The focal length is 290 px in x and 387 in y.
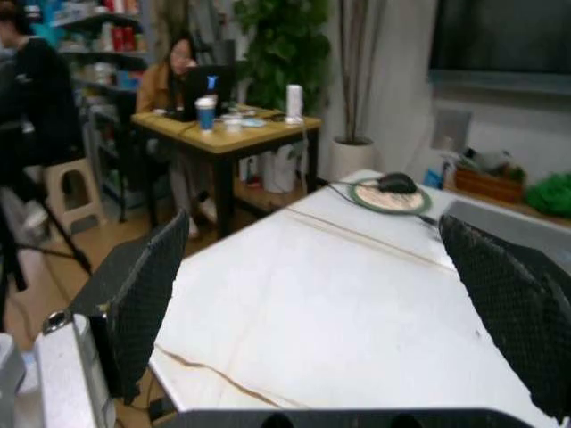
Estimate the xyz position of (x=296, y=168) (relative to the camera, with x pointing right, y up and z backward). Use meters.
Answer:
(0.144, 0.392, -3.103)

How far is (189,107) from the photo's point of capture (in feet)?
5.403

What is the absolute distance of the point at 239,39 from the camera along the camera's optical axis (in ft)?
9.534

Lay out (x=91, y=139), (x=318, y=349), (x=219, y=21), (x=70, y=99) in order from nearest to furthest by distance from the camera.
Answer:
(x=318, y=349) → (x=70, y=99) → (x=91, y=139) → (x=219, y=21)

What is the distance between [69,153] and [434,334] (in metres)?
2.704

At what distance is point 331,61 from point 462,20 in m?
1.175

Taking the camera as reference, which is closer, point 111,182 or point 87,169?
point 87,169

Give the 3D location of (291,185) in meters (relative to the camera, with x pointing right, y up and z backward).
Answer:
(0.085, 0.244, -3.041)

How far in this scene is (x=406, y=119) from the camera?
2438 millimetres

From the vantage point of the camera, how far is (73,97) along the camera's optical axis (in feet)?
7.484

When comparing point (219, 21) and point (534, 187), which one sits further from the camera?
point (219, 21)

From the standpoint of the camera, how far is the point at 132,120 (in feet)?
6.067

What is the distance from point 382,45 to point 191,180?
180.3 centimetres

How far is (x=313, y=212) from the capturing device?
705 mm

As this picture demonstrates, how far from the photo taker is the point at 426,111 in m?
2.318

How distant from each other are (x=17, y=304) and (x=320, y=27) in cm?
282.6

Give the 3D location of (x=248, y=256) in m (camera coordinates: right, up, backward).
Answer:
(-0.066, -0.056, -0.554)

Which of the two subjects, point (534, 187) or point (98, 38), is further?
point (98, 38)

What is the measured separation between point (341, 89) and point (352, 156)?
2.327 feet

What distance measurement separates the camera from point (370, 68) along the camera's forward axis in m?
2.332

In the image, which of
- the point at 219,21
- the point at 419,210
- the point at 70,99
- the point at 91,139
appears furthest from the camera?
the point at 219,21

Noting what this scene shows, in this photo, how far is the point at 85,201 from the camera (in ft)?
8.131

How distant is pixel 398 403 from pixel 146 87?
221.2 centimetres
